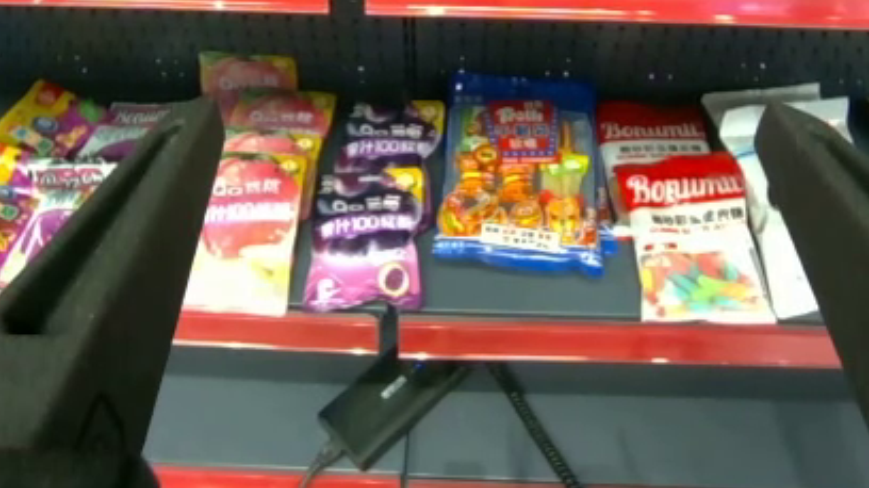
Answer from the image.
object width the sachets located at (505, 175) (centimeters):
15.6
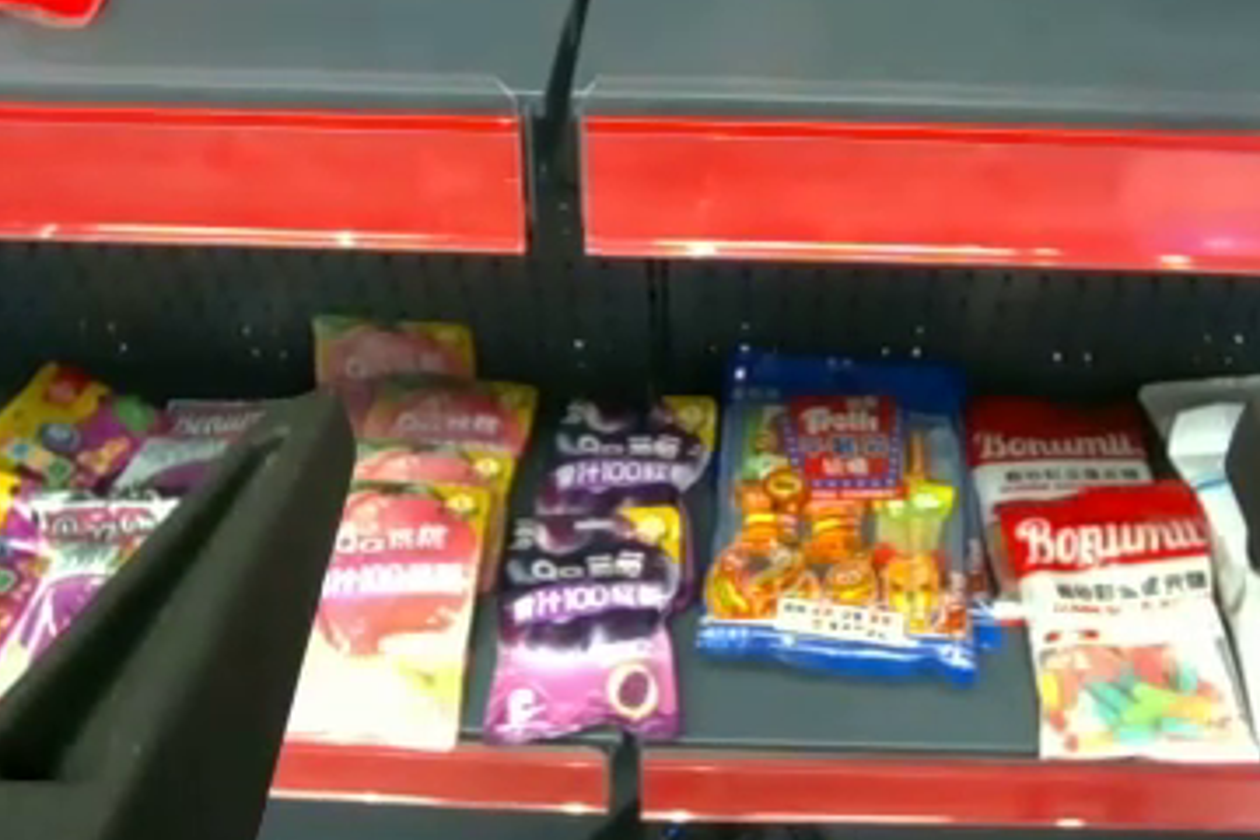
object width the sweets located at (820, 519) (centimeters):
15.8
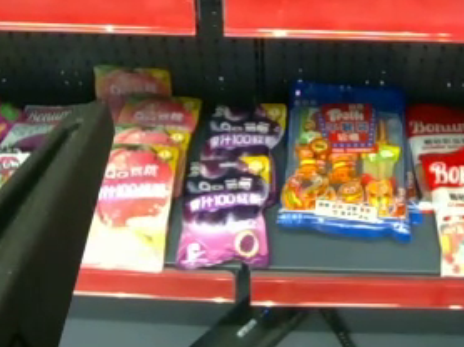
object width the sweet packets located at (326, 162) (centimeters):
15.6
